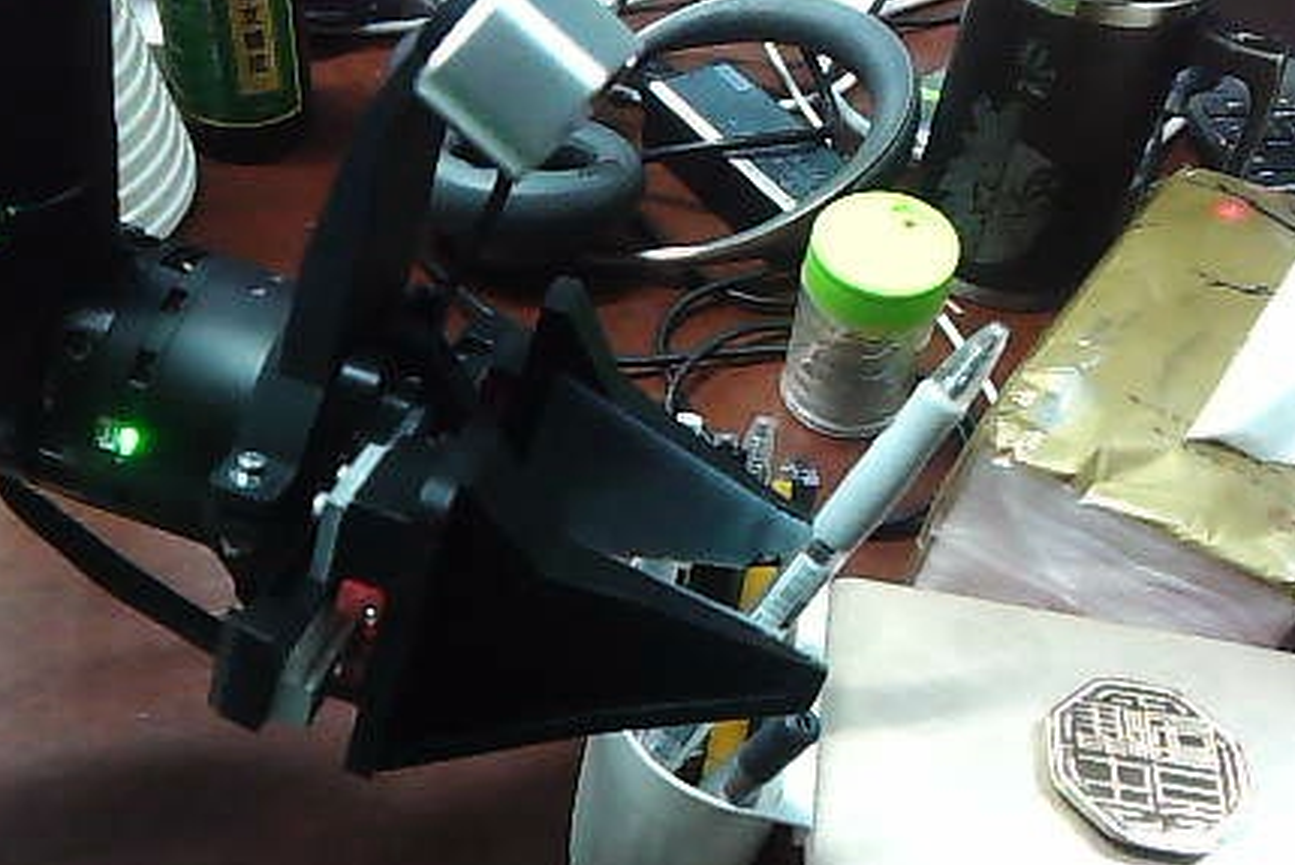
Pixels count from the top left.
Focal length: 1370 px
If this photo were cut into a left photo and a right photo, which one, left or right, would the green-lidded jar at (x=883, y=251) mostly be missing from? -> Left.
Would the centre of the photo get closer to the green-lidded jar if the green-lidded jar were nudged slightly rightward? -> No.
